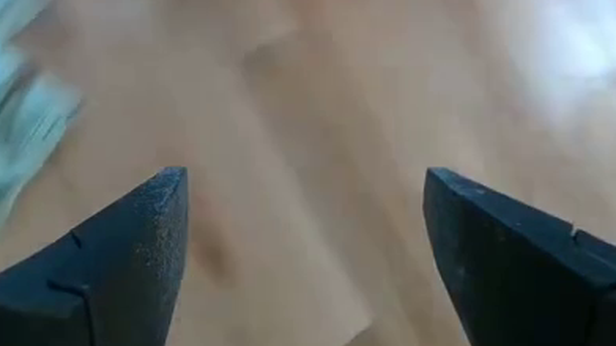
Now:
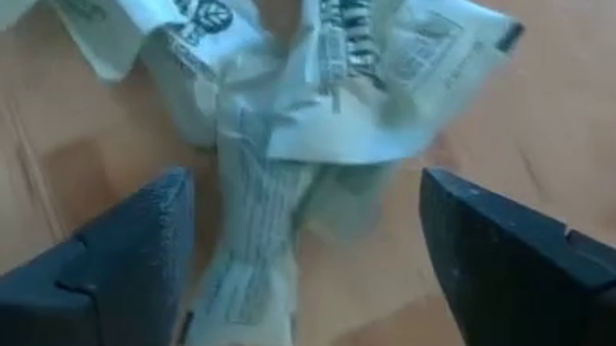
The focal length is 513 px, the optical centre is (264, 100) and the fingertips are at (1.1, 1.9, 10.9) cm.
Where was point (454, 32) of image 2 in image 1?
[47, 112]
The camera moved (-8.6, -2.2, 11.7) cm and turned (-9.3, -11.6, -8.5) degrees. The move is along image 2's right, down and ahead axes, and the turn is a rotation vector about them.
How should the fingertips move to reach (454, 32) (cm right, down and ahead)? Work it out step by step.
Match in image 1: (47, 112)
Lens distortion: small
With the camera's turn undone = (47, 112) rotated by (9.3, 11.6, 8.5) degrees = (166, 7)
Disparity in x = 166 - 454 = -288 px
Pixels from centre = 166 - 264 = -98 px
Depth = (focal length · move right - pixels from centre · move ahead) / disparity = (513 · (-8.6) - (-98) · 11.7) / (-288) = (-4411.8 - (-1146.6)) / (-288) = -3265.2 / (-288) = 11.3 cm
Right of the camera = (x - centre x) · depth / focal length = (454 - 264) · 11.3 / 513 = 4.2 cm
Down from the camera = (y - centre y) · depth / focal length = (32 - 100) · 11.3 / 513 = -1.5 cm
Offset = (right, down, depth) - fingertips = (4.2, -1.5, 11.3) - (1.1, 1.9, 10.9) = (3.1, -3.4, 0.4) cm
Between the fingers? no
